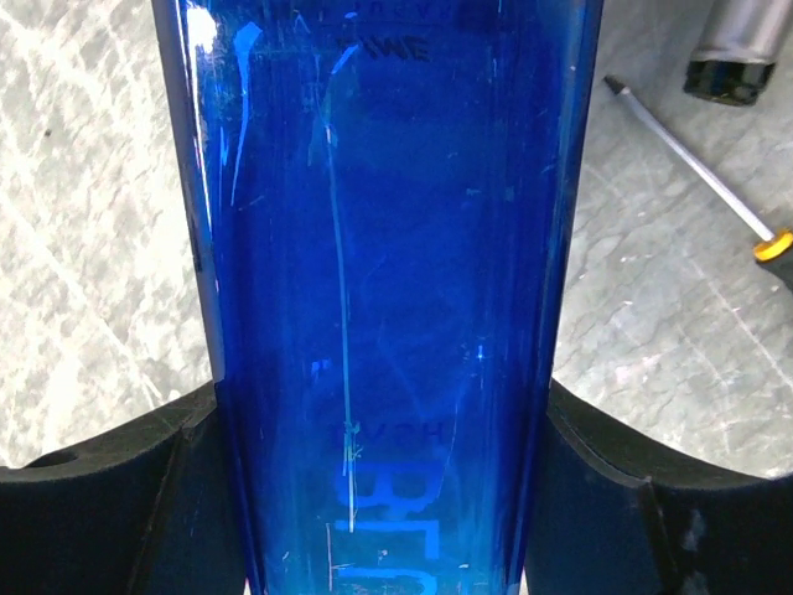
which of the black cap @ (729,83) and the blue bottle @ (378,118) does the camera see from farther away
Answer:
black cap
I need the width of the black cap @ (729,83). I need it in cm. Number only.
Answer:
1.4
